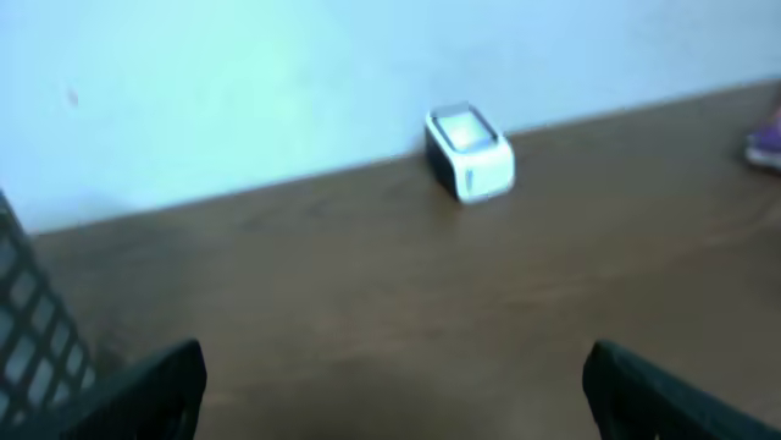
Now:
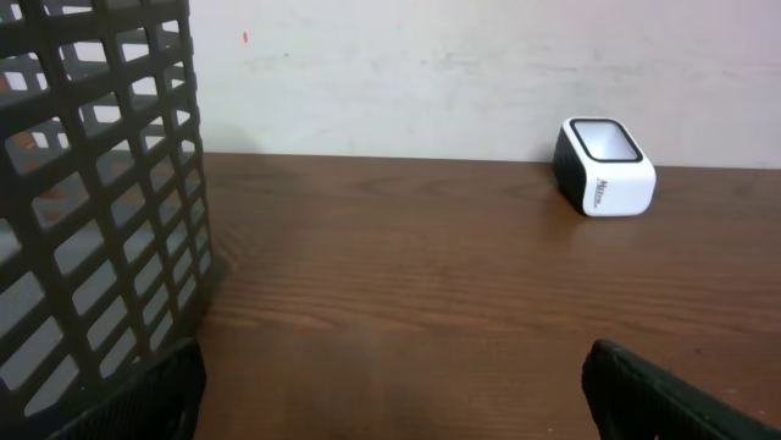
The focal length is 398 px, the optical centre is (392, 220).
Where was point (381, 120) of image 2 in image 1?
[252, 149]
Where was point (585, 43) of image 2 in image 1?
[428, 37]
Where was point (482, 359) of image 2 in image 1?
[389, 383]
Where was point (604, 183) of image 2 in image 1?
[471, 173]
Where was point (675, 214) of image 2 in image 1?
[537, 180]
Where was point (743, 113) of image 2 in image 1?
[576, 71]
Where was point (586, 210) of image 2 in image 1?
[462, 200]
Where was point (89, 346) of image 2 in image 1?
out of view
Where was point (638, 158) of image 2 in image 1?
[495, 138]
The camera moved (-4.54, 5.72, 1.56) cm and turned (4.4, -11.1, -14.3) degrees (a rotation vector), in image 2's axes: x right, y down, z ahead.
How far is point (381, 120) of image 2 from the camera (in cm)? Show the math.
Match in image 1: (252, 149)
Lens distortion: small
Without the rotation = (252, 149) rotated by (-4.4, 11.1, 14.3) degrees = (351, 161)
Disparity in y = 161 - 120 = 41 px
Pixels from centre = 161 - 220 = -59 px
Depth = (focal length · move down - pixels from centre · move ahead) / disparity = (398 · 5.72 - (-59) · 1.56) / 41 = (2276.56 - (-92.04)) / 41 = 2368.6 / 41 = 57.8 cm
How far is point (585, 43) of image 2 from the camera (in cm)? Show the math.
Match in image 1: (428, 37)
Lens distortion: small
Without the rotation = (428, 37) rotated by (-4.4, 11.1, 14.3) degrees = (547, 89)
Disparity in y = 89 - 43 = 46 px
Pixels from centre = 89 - 220 = -131 px
Depth = (focal length · move down - pixels from centre · move ahead) / disparity = (398 · 5.72 - (-131) · 1.56) / 46 = (2276.56 - (-204.36)) / 46 = 2480.92 / 46 = 53.9 cm
